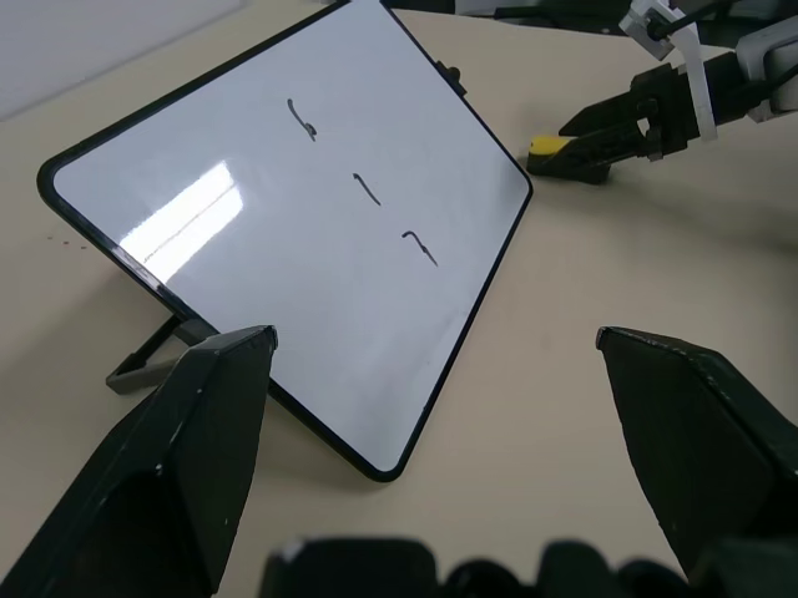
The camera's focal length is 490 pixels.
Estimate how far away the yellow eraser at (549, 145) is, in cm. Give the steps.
Real span ≈ 2.8 cm
Edge pixels: (530, 145), (565, 145)
Span in pixels = 565 - 530 = 35 px
Distance from the camera = focal length · real span / span in pixels = 490 · 2.8 / 35 = 39.2 cm
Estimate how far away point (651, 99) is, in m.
0.349
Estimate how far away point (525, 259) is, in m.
0.353
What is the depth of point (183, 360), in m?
0.075
